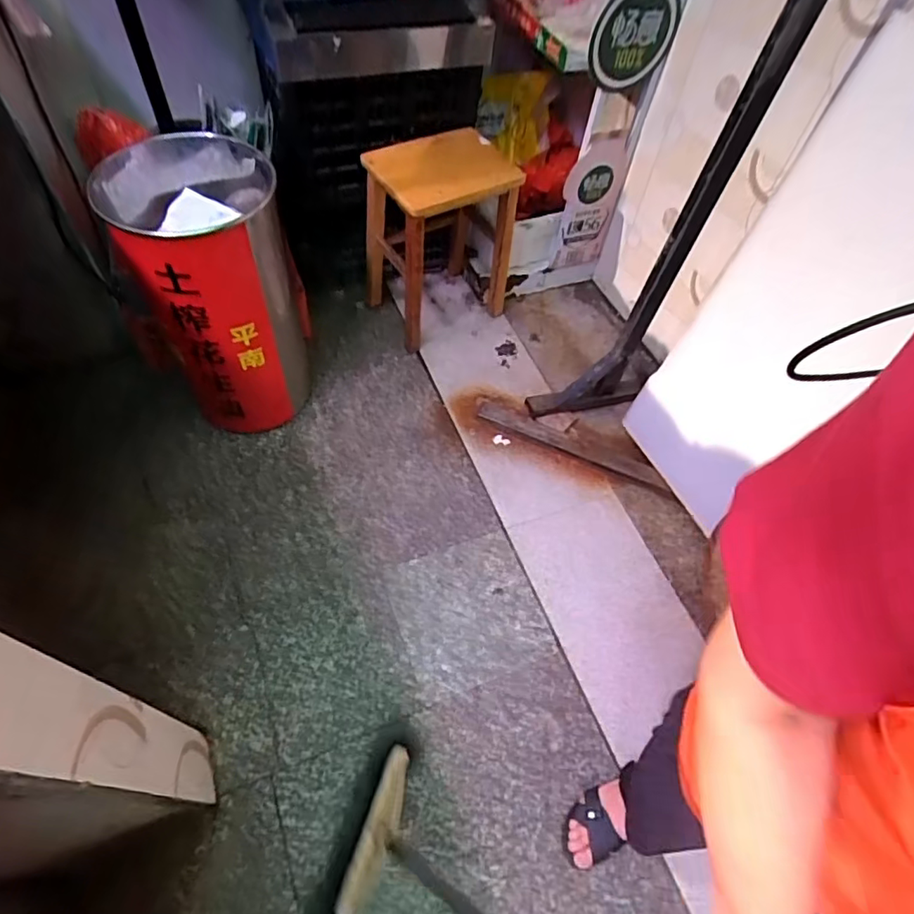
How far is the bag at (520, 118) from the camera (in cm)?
129.8
